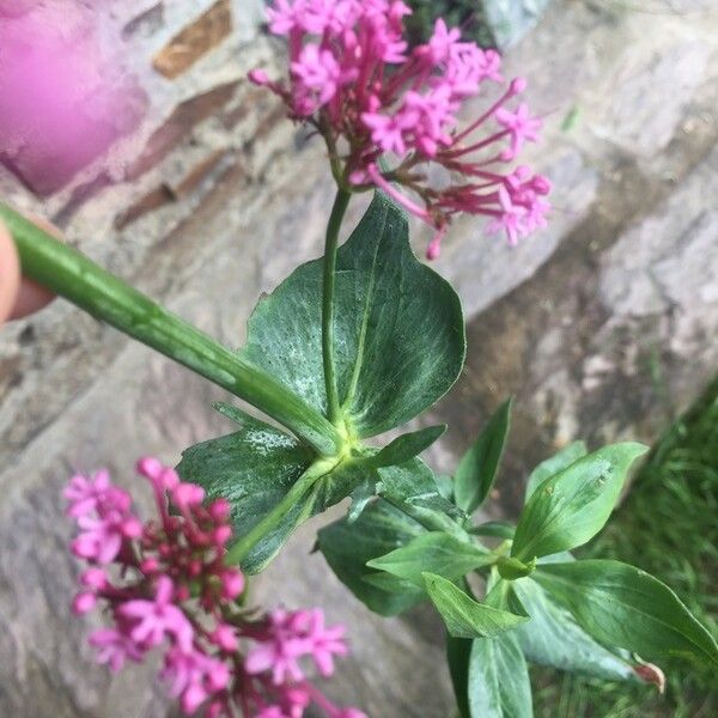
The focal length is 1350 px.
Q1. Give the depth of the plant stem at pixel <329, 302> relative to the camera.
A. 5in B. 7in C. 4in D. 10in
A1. D

